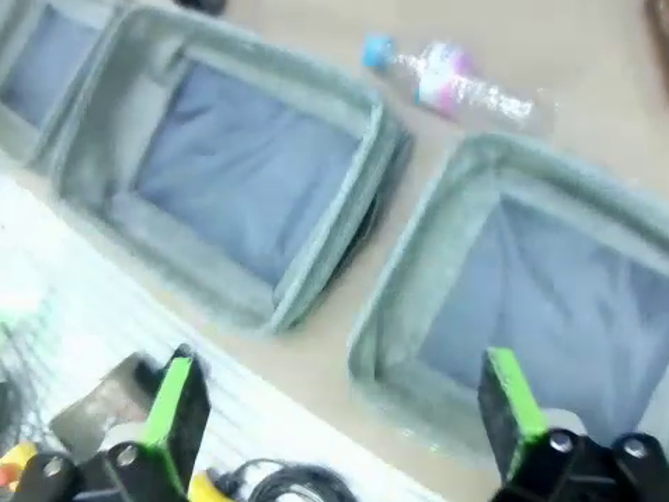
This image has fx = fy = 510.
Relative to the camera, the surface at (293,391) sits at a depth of 45.9 cm.
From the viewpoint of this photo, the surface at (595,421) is 36.9 cm away.
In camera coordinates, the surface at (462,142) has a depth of 35.1 cm.
